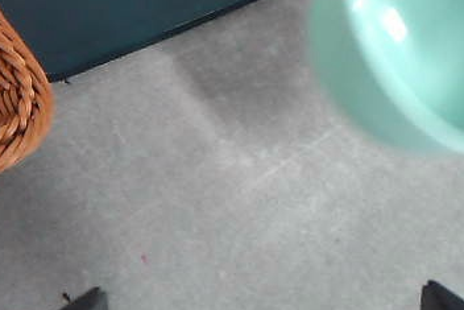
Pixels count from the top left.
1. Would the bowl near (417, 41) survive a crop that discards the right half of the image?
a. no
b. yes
a
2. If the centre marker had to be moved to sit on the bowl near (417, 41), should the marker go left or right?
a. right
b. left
a
